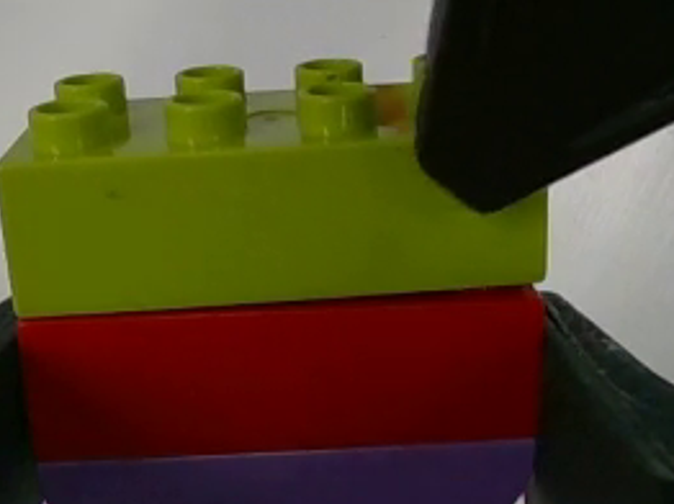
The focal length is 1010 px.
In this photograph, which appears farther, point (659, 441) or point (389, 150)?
point (389, 150)

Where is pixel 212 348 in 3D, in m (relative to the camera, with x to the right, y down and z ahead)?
(-0.015, 0.011, 0.118)

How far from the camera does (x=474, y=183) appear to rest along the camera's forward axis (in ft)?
0.341

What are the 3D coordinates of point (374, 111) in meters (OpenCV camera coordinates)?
(0.004, -0.016, 0.117)

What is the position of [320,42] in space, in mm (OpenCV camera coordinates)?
(-6, -79, 375)

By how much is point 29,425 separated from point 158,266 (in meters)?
0.030

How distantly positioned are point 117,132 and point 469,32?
47 mm

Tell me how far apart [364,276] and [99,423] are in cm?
3.6

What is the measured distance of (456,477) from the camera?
0.126 metres

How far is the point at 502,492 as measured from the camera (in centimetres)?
12.8

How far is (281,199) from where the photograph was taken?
0.113 meters

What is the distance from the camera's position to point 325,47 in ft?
1.227

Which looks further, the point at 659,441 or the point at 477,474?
the point at 477,474

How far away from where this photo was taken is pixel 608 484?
0.314ft

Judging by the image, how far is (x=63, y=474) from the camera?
0.403ft

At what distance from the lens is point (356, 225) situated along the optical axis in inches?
4.51

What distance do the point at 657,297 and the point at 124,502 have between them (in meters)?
0.246

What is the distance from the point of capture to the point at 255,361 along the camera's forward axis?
11.9 cm

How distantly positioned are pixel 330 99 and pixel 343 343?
0.029m

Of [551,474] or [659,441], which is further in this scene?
[551,474]

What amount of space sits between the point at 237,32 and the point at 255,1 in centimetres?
1.4
